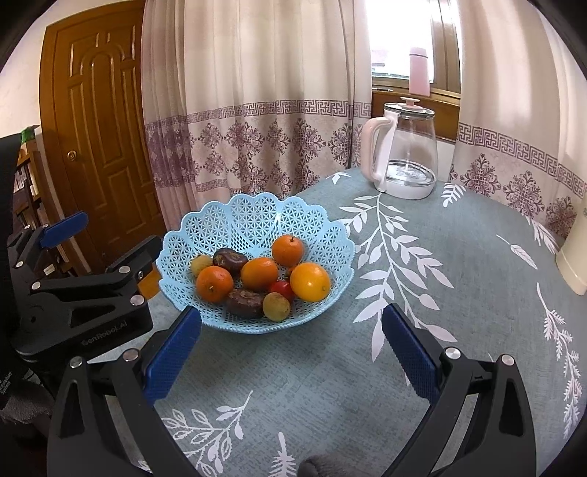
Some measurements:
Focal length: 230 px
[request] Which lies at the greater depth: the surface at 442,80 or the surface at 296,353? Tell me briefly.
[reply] The surface at 442,80 is further away.
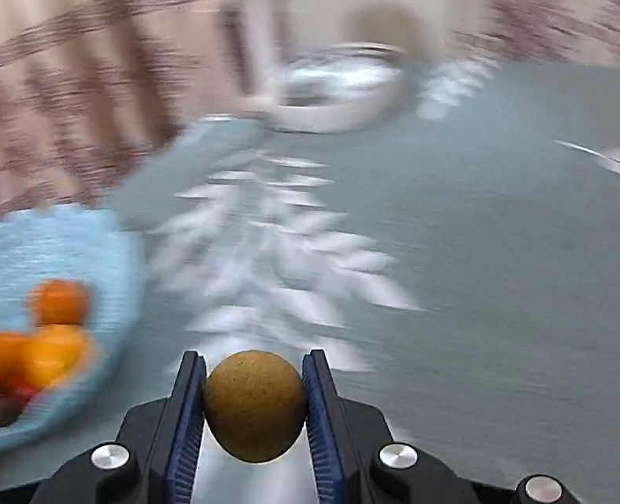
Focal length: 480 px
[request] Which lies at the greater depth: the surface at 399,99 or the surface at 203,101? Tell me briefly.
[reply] The surface at 203,101 is further away.
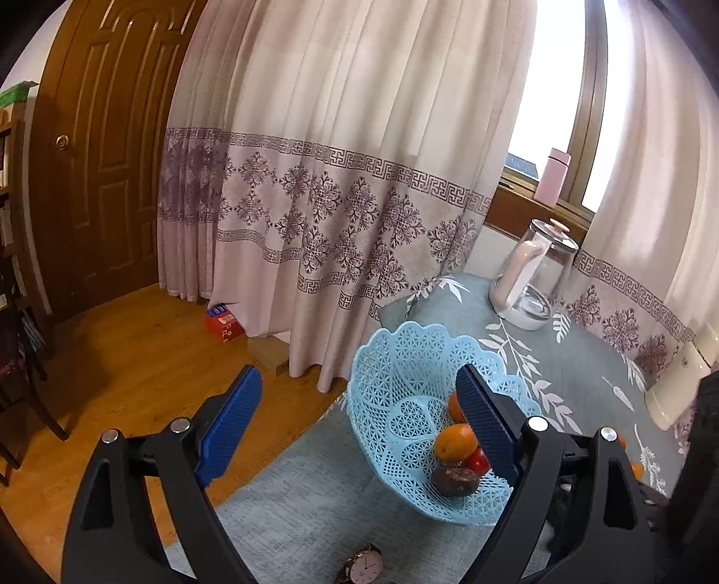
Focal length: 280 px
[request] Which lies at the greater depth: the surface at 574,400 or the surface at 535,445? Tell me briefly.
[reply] The surface at 574,400 is further away.
